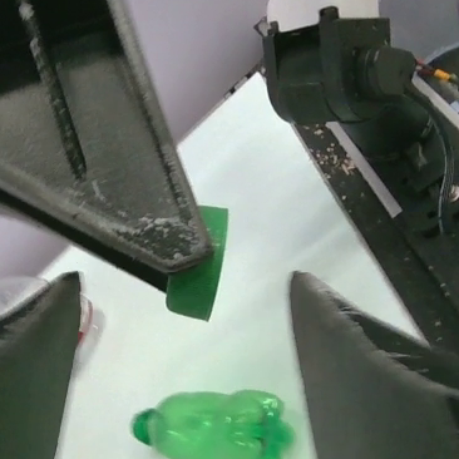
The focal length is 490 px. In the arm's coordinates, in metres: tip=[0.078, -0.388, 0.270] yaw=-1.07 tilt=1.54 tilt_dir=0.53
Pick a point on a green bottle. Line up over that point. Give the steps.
Green bottle: pixel (236, 434)
Where the gripper would land: (186, 283)
Offset right in the picture ≈ -0.142 m (as if seen from straight overhead; perspective puts the point's pixel right of the landing spot)
Offset up in the picture ≈ 0.017 m (as if seen from straight overhead; perspective puts the point's pixel below the landing spot)
Picture right, in the arm's axes = (cos(yaw), sin(yaw)) = (cos(-1.07), sin(-1.07)) = (0.480, -0.877)
Picture up, in the arm's axes = (-sin(yaw), cos(yaw)) = (0.877, 0.480)
Move = offset right · picture right + offset up · picture up = -0.142 · (0.480, -0.877) + 0.017 · (0.877, 0.480) = (-0.053, 0.133) m
Target = tip + move = (0.078, -0.388) + (-0.053, 0.133) = (0.025, -0.255) m
Length of the move = √((-0.053)² + 0.133²) = 0.143 m
Already lined up (within 0.02 m)? 0.143 ≥ 0.02, so no
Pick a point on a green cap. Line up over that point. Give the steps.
Green cap: pixel (142, 419)
Where the gripper would land: (186, 283)
Offset right in the picture ≈ -0.261 m
Offset up in the picture ≈ 0.053 m (as if seen from straight overhead; perspective puts the point's pixel below the landing spot)
Picture right, in the arm's axes = (cos(yaw), sin(yaw)) = (cos(-1.07), sin(-1.07)) = (0.480, -0.877)
Picture up, in the arm's axes = (-sin(yaw), cos(yaw)) = (0.877, 0.480)
Move = offset right · picture right + offset up · picture up = -0.261 · (0.480, -0.877) + 0.053 · (0.877, 0.480) = (-0.079, 0.254) m
Target = tip + move = (0.078, -0.388) + (-0.079, 0.254) = (-0.001, -0.134) m
Length of the move = √((-0.079)² + 0.254²) = 0.266 m
Already lined up (within 0.02 m)? 0.266 ≥ 0.02, so no
